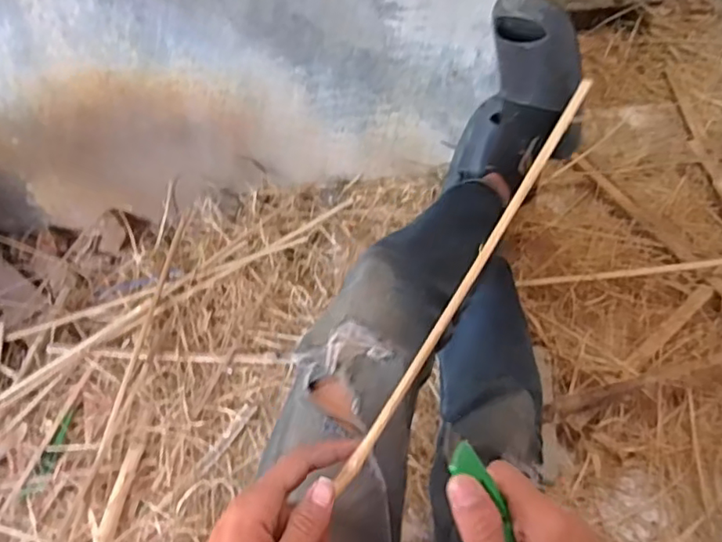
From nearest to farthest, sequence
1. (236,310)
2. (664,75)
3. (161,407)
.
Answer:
(161,407), (236,310), (664,75)

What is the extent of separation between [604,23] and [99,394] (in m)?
1.382

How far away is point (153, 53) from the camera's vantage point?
0.869 meters

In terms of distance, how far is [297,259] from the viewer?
109.0 cm

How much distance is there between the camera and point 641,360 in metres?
0.910

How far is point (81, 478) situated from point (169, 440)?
0.128m

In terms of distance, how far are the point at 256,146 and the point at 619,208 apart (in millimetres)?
683

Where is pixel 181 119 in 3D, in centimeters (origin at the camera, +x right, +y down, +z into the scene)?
(-29.4, -24.8, 97.1)

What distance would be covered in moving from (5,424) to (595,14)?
1501 mm

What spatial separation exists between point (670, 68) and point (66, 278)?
1403 millimetres

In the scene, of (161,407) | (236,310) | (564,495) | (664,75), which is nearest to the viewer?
(564,495)

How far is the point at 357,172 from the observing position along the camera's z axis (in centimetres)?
110.9

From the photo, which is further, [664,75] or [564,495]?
[664,75]

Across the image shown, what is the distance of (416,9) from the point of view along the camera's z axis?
0.862 metres

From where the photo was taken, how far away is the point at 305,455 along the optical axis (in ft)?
1.240

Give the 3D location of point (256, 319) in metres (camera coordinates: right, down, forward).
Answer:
(-0.181, 0.083, 1.029)

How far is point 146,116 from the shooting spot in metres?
0.962

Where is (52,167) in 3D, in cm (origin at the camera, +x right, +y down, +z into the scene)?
(-53.8, -18.1, 103.8)

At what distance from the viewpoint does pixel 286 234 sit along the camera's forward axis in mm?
1097

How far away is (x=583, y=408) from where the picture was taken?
859mm

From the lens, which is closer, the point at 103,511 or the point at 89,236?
the point at 103,511

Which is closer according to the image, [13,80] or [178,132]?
[13,80]

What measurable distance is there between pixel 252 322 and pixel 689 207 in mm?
848
